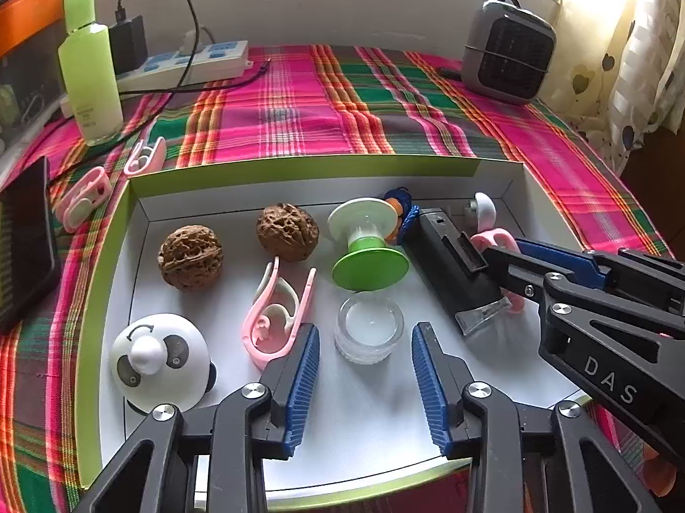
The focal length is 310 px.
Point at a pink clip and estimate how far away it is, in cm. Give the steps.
Position in the image: (260, 345)
Edges: (252, 305), (300, 324)
Span in the image = √((300 − 252)² + (324 − 305)²) = 52 px
Real span ≈ 2.0 cm
Distance = focal length × real span ÷ span in the image = 310 × 2.0 ÷ 52 = 11.9 cm
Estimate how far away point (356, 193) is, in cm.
17.0
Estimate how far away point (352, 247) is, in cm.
13.1
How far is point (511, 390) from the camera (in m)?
0.12
